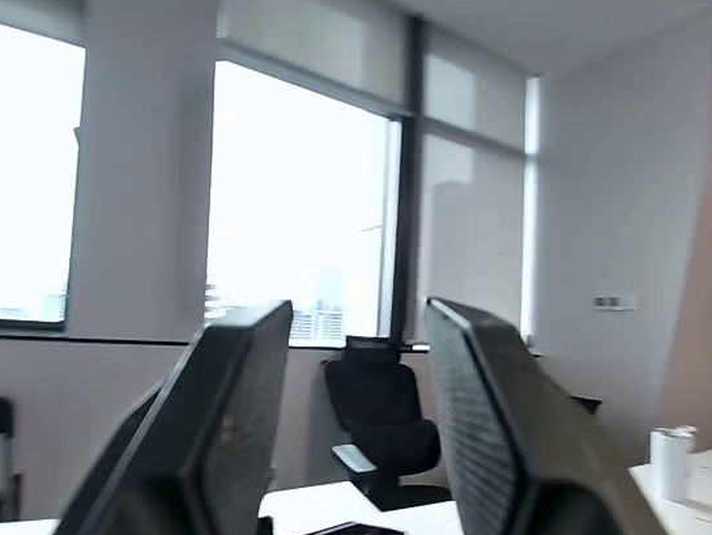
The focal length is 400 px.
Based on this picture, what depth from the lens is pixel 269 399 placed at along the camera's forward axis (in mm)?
79

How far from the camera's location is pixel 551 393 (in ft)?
0.21

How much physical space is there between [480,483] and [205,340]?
54 millimetres

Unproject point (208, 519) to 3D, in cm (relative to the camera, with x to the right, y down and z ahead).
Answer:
(-2.2, 3.8, 5.6)

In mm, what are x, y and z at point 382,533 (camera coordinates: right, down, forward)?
(16, 162, 231)

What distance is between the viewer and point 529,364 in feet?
0.22

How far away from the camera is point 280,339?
87 mm

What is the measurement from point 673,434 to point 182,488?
1.30m

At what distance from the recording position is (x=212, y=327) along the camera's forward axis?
0.234 feet

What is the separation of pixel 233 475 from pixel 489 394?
0.146 feet

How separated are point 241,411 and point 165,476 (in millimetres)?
16

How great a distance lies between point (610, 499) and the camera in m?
0.05

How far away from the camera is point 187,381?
6.2 cm

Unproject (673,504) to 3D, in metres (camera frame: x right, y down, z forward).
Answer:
(0.767, 0.572, 0.925)

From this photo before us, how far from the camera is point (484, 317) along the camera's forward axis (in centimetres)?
7.6

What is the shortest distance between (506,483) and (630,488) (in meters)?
0.01

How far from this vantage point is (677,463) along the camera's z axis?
957 mm

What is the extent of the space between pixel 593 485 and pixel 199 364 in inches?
2.37
